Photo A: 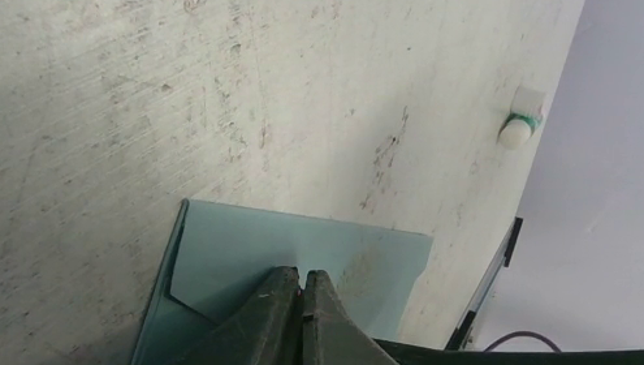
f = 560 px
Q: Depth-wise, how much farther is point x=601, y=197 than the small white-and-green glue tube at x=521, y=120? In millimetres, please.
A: ~354 mm
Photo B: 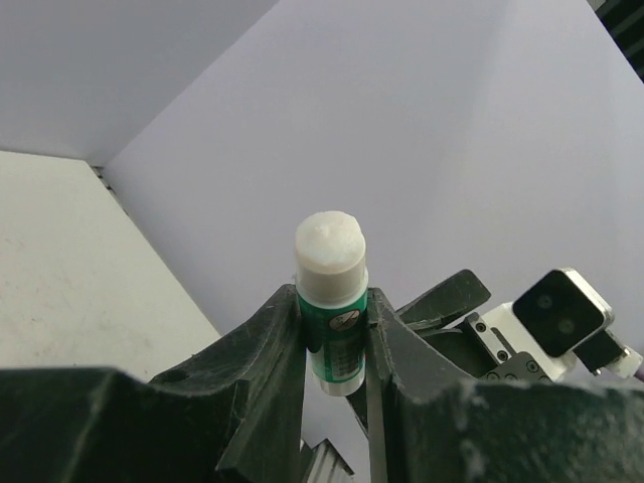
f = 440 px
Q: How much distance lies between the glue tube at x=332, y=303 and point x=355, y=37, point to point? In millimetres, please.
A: ~834 mm
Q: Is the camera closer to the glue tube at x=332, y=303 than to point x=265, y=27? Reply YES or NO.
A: YES
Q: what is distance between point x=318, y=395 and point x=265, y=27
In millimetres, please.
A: ~745 mm
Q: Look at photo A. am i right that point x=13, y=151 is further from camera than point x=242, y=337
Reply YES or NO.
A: NO
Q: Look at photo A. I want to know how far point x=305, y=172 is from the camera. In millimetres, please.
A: ~143 mm
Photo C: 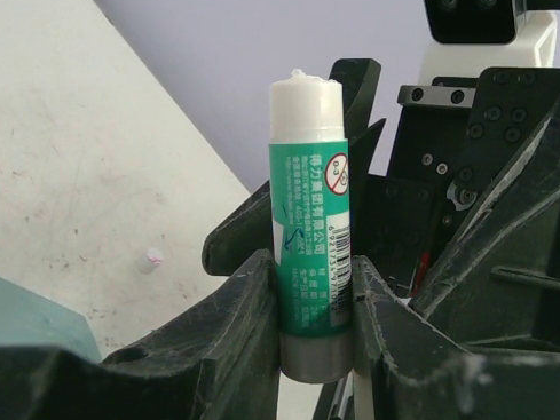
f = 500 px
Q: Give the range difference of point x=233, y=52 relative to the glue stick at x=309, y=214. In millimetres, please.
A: ~649 mm
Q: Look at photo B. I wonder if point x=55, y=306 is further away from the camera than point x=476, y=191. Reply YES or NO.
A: NO
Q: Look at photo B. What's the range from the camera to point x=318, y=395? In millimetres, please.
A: ~896 mm
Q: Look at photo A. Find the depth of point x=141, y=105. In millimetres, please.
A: ~85 mm
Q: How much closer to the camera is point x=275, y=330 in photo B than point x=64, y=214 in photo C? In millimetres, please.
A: 395 mm
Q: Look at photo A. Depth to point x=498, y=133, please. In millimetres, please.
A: ~397 mm
